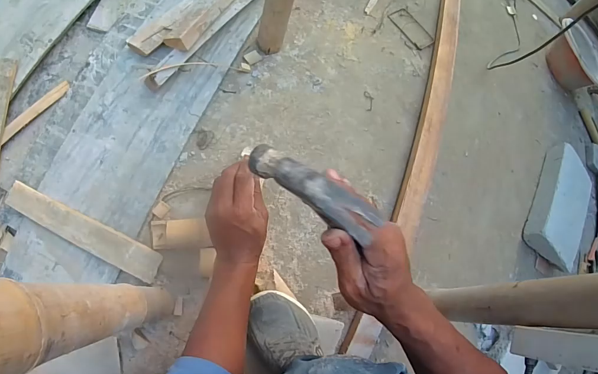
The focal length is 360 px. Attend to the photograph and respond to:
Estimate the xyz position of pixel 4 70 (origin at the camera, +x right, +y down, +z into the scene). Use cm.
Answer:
(-63.0, -29.0, 58.4)

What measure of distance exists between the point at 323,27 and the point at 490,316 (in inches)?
31.90

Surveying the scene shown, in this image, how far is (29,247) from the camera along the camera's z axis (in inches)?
23.05

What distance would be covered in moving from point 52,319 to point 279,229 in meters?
0.616

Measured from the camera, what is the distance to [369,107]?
91.8cm

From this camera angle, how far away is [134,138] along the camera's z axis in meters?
0.714

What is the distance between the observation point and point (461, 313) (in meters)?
0.561

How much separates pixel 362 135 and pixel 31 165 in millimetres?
774

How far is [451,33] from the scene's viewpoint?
1.016 meters

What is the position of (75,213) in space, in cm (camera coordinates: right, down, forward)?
(-44.4, 4.6, 62.6)

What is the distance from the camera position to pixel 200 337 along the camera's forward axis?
1.297 ft

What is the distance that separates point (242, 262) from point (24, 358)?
1.076 ft

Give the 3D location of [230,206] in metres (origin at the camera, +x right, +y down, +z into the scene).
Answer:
(-0.085, 0.024, 0.444)

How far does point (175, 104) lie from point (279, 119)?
24.3 centimetres

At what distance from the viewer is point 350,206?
241 millimetres

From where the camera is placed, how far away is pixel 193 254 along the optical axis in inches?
27.71

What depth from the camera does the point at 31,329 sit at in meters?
0.149

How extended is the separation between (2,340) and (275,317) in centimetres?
50.7
